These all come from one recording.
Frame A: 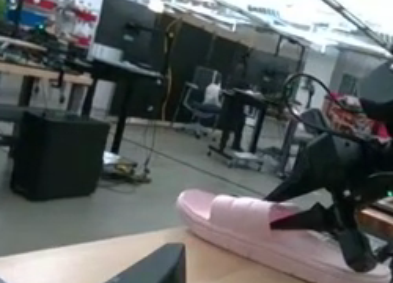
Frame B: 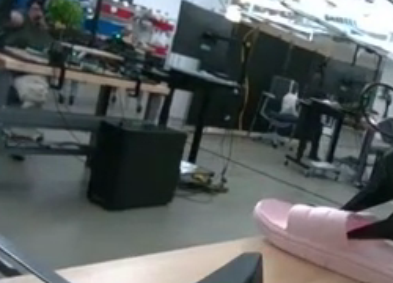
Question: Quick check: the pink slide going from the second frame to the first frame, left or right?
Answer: Left

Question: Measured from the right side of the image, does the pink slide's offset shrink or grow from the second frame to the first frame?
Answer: Grow

